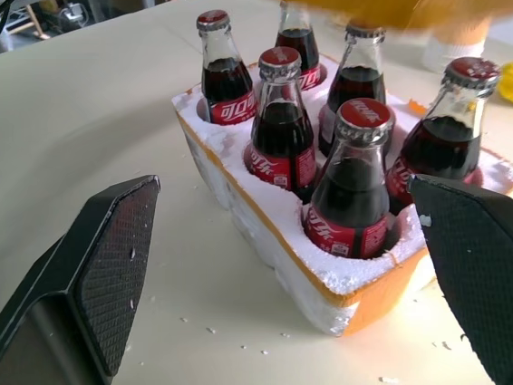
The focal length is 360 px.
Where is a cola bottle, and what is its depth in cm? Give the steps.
Pixel: (440, 147)
Endpoints: (417, 124), (478, 156)
Apparent span = √((478 - 417)² + (156 - 124)²) = 69 px
Actual span ≈ 4.5 cm
Distance = focal length · actual span / apparent span = 360 · 4.5 / 69 = 23.5 cm
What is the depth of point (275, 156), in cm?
26.2
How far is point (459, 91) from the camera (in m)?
0.203
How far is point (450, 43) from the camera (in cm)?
49.2
